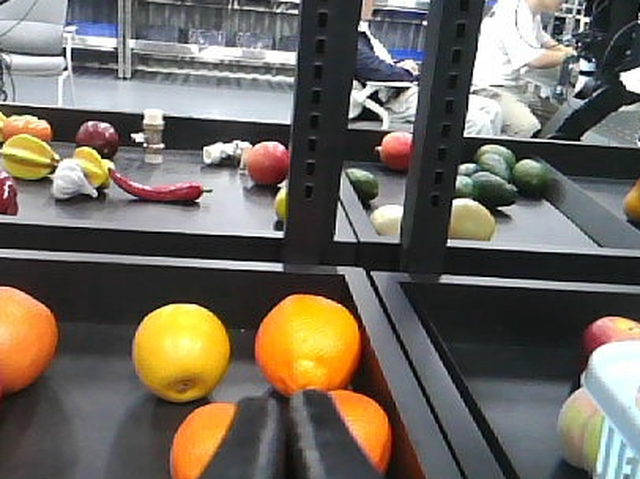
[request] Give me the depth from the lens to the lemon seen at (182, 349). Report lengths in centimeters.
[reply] 64.1 cm.
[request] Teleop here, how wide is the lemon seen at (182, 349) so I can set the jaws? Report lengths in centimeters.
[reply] 8.2 cm.
